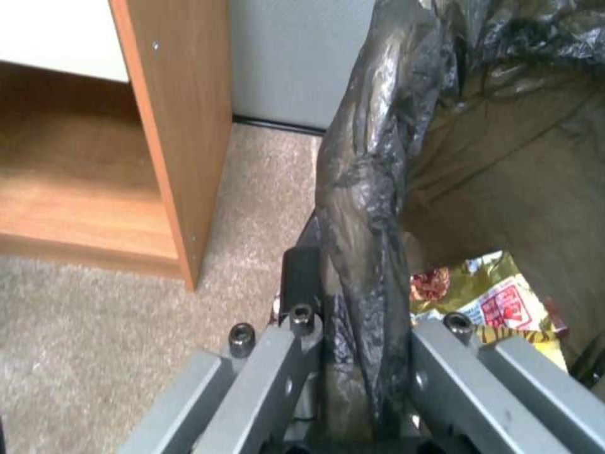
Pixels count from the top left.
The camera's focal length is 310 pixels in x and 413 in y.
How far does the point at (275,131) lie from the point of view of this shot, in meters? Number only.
0.729
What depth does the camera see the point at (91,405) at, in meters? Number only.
0.385
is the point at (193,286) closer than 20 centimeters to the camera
No
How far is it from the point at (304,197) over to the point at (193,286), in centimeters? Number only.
24.9
